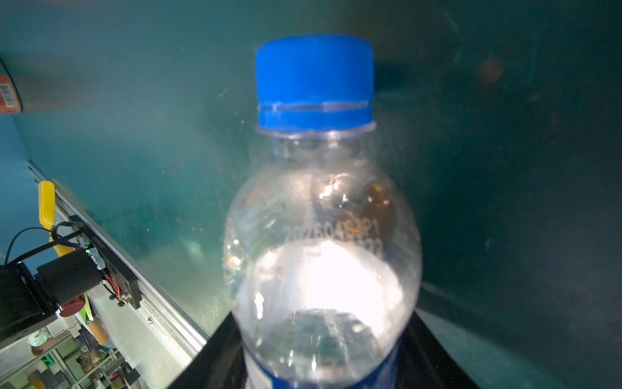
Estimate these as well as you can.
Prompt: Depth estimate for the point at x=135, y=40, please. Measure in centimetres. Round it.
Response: Estimated at 14 centimetres.

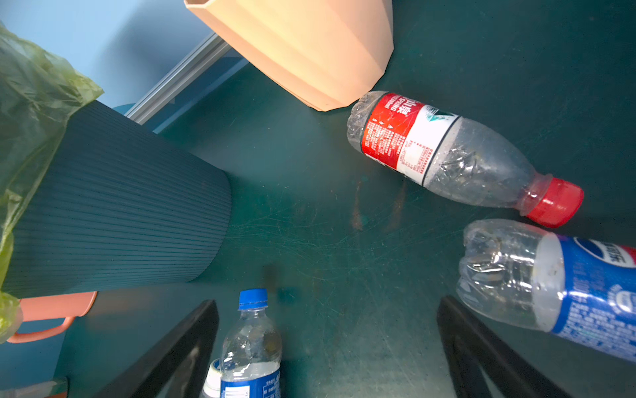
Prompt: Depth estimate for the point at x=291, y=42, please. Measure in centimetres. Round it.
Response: Estimated at 20 centimetres.

